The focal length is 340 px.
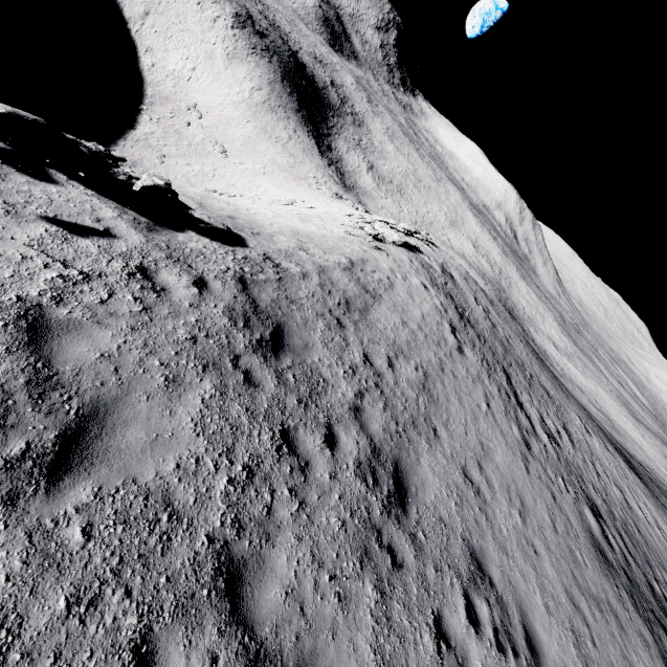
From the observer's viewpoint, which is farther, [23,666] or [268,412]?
[268,412]

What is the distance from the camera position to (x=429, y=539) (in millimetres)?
6776

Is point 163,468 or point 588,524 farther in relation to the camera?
point 588,524

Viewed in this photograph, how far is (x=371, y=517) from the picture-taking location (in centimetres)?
613

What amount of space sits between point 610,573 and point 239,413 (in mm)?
14363

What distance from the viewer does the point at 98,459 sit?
3983 millimetres

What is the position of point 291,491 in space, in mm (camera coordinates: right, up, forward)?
(-673, -2546, 5385)

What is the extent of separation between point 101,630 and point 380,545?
4179 mm

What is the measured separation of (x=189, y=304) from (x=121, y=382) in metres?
2.10

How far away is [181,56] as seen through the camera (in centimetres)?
5624

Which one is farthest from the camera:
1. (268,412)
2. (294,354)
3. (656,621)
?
(656,621)

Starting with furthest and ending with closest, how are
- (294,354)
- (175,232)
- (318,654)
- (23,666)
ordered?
(175,232), (294,354), (318,654), (23,666)

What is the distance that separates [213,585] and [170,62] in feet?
245

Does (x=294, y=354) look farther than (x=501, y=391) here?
No

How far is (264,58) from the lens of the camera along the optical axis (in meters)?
64.6

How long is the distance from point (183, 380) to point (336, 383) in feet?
11.7

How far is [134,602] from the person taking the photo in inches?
136

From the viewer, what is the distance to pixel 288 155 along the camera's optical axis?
189ft

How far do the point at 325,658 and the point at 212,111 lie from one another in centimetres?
6857

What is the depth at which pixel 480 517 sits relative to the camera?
839 centimetres

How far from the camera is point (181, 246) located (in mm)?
8053

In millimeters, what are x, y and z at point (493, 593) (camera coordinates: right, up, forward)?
(3383, -5485, 7069)

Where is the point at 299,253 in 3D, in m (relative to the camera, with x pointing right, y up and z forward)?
(-1.20, 2.86, 12.04)
